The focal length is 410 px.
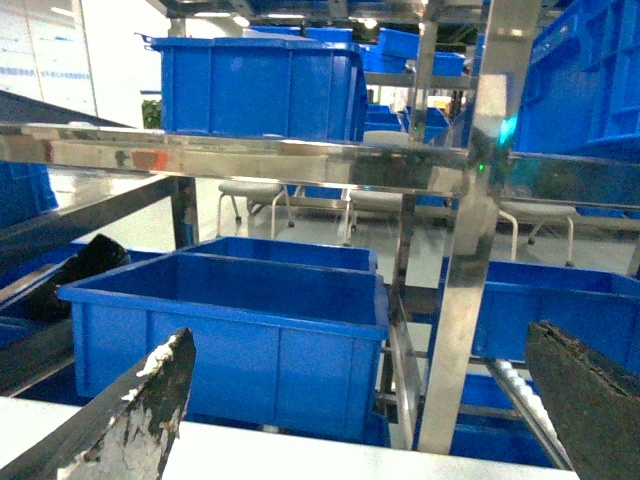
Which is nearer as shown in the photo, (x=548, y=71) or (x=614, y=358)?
(x=548, y=71)

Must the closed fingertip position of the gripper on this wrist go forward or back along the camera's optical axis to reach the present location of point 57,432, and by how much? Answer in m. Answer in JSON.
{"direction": "back", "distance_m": 0.035}

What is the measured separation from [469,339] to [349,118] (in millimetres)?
419

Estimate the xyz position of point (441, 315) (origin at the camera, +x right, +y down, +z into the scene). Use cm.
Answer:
(11.7, 7.4, 42.3)

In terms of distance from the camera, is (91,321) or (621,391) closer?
(621,391)

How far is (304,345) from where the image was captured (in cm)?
54.0

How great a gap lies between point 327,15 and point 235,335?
82.1 centimetres

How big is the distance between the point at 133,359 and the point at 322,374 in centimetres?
27.4

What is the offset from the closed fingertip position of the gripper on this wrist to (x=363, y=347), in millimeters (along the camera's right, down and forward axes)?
(36, 113, 433)

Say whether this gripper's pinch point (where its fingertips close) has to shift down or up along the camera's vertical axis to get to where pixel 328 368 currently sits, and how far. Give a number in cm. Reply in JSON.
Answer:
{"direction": "down", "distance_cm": 14.4}

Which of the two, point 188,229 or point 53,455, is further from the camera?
point 188,229

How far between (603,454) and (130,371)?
9.6 centimetres

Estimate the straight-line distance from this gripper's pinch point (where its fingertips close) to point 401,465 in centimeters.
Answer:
42.7

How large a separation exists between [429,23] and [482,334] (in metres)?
0.735

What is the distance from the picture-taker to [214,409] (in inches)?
22.67

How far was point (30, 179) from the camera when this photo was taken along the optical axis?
0.782m

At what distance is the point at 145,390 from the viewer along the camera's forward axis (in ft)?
0.247

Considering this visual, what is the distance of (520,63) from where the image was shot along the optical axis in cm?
33.2

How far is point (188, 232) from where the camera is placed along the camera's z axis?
1247 millimetres

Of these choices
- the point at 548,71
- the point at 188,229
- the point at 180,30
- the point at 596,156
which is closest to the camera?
the point at 596,156

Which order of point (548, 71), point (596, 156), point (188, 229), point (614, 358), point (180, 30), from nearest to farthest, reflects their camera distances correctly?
1. point (596, 156)
2. point (548, 71)
3. point (614, 358)
4. point (180, 30)
5. point (188, 229)

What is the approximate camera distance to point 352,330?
51.5 cm

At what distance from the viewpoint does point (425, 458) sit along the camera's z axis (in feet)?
1.518

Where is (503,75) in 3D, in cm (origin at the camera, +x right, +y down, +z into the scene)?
(14.6, -14.4, 33.8)

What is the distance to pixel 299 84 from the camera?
655 mm

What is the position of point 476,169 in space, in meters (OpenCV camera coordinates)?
(0.135, -0.070, 0.370)

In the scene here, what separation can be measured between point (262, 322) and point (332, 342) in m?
0.096
